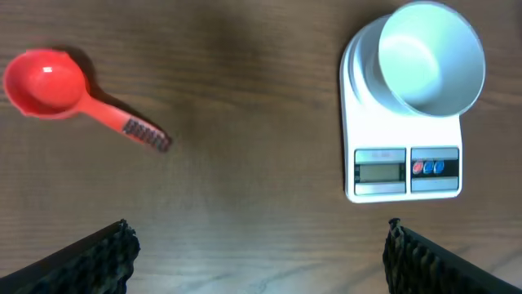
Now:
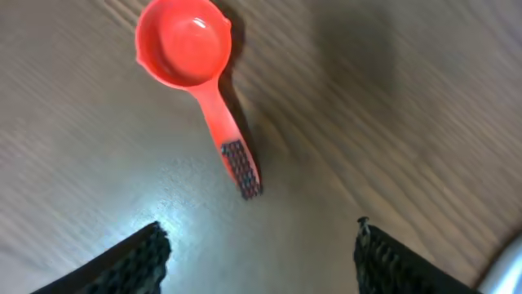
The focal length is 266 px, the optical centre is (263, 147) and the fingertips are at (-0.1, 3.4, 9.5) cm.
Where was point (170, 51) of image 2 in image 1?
[45, 98]
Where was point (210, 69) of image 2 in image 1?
[79, 92]
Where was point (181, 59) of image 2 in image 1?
[56, 97]
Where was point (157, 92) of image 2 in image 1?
[54, 128]
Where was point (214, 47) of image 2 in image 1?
[73, 78]
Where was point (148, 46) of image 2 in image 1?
[25, 103]
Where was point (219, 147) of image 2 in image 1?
[121, 130]
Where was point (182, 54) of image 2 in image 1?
[55, 95]
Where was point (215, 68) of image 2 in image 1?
[81, 88]
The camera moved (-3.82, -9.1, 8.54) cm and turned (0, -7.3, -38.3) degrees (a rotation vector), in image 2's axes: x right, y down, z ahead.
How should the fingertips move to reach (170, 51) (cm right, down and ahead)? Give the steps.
In image 1: (45, 98)
Lens distortion: small
With the camera's turn undone = (45, 98) rotated by (0, 7.3, 38.3) degrees = (163, -3)
Shift in y = -3 − 51 = -54 px
Pixels from centre = -3 − 147 = -150 px
Depth = (focal length × move down − pixels from centre × move ahead) / shift = (266 × (-9.1) − (-150) × 8.54) / (-54) = (-2420.6 − (-1281)) / (-54) = -1139.6 / (-54) = 21.1 cm
Right of the camera = (x − centre x) × depth / focal length = (170 − 263) × 21.1 / 266 = -7.4 cm
Down from the camera = (y − centre y) × depth / focal length = (51 − 147) × 21.1 / 266 = -7.6 cm
From the fingertips = (right, down, depth) − fingertips = (-7.4, -7.6, 21.1) − (-0.1, 3.4, 9.5) = (-7.3, -11.0, 11.6) cm
If I closed now, would that point be between the fingertips? no
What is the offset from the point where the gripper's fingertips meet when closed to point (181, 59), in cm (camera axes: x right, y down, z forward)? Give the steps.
In image 1: (56, 97)
Lens distortion: small
With the camera's turn undone = (56, 97) rotated by (0, 7.3, 38.3) degrees = (171, 2)
Shift in y = 2 − 59 = -57 px
Pixels from centre = 2 − 147 = -145 px
Depth = (focal length × move down − pixels from centre × move ahead) / shift = (266 × (-9.1) − (-145) × 8.54) / (-57) = (-2420.6 − (-1238.3)) / (-57) = -1182.3 / (-57) = 20.7 cm
Right of the camera = (x − centre x) × depth / focal length = (181 − 263) × 20.7 / 266 = -6.4 cm
Down from the camera = (y − centre y) × depth / focal length = (59 − 147) × 20.7 / 266 = -6.8 cm
From the fingertips = (right, down, depth) − fingertips = (-6.4, -6.8, 20.7) − (-0.1, 3.4, 9.5) = (-6.3, -10.2, 11.2) cm
If I closed now, would that point be between the fingertips? no
